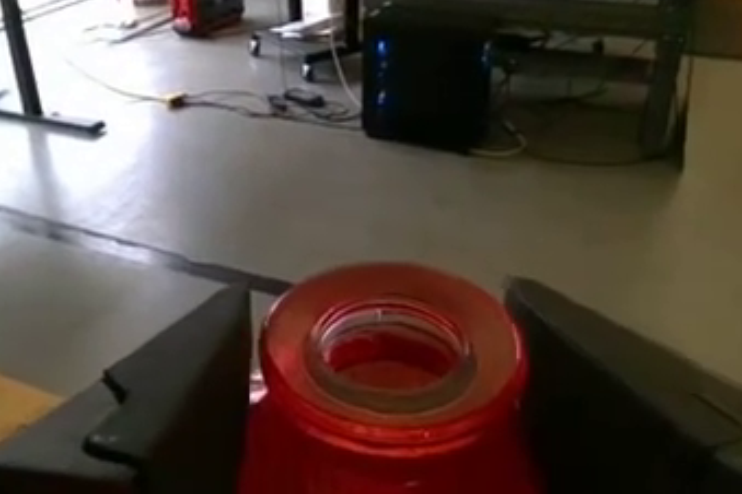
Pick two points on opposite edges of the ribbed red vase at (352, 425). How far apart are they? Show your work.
Actual size ≈ 3.3 cm
Edges: (250, 425), (517, 425)
Apparent size = 517 − 250 = 267 px
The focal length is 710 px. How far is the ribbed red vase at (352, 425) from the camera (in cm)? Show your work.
Depth = focal length × actual size ÷ apparent size = 710 × 3.3 ÷ 267 = 8.8 cm
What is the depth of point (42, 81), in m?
3.529
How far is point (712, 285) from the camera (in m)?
2.007
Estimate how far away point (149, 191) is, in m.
2.551
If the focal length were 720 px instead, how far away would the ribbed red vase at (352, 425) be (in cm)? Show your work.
Depth = focal length × actual size ÷ apparent size = 720 × 3.3 ÷ 267 = 8.9 cm
